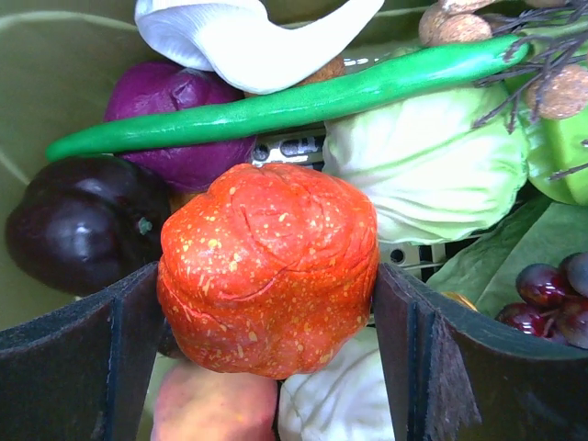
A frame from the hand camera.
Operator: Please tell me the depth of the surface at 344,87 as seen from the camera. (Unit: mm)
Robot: Roughly 163 millimeters from the viewpoint.
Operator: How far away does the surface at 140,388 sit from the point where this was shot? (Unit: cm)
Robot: Its depth is about 11.8 centimeters.
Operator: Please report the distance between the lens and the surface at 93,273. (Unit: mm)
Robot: Around 155 millimeters.
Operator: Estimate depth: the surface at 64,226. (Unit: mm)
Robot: Roughly 149 millimeters from the viewpoint.
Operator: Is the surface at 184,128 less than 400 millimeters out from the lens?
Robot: yes
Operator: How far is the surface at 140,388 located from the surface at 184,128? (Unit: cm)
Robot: Approximately 10.4 centimeters.
